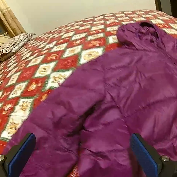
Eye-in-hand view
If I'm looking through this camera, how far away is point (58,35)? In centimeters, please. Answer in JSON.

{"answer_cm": 77.8}

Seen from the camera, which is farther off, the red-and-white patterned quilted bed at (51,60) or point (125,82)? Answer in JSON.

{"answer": "red-and-white patterned quilted bed at (51,60)"}

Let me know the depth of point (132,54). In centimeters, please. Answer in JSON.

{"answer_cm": 26.2}

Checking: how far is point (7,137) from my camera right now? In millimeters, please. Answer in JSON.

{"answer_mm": 216}

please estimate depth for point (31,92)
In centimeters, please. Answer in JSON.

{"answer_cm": 33.7}

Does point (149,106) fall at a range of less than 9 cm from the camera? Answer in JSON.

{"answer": false}

